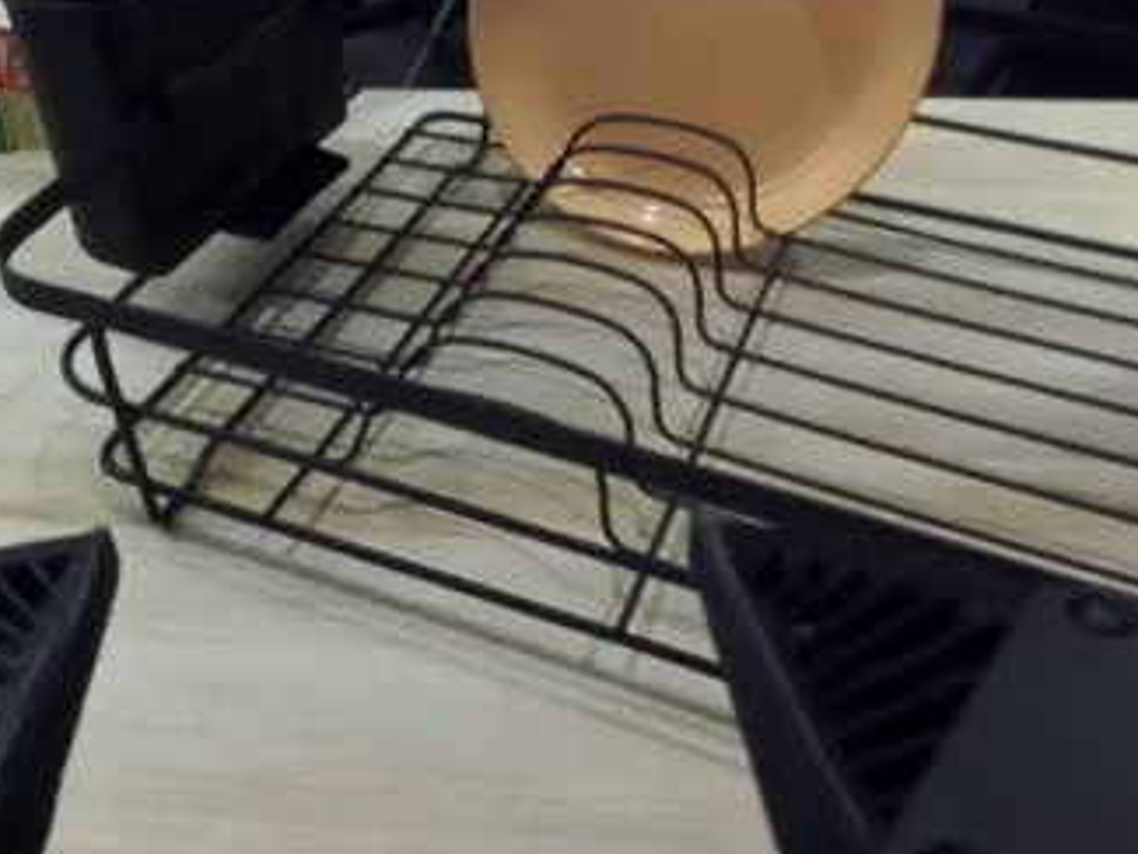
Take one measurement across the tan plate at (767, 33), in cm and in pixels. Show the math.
Real size ~ 17.6 cm
Edge pixels: (470, 33), (936, 33)
Size in pixels = 936 - 470 = 466 px
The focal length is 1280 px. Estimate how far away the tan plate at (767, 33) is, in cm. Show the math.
Distance = focal length * real size / size in pixels = 1280 * 17.6 / 466 = 48.3 cm
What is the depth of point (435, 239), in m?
0.529
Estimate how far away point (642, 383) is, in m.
0.459
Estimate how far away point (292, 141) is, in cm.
50.3
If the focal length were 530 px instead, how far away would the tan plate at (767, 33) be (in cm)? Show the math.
Distance = focal length * real size / size in pixels = 530 * 17.6 / 466 = 20.0 cm
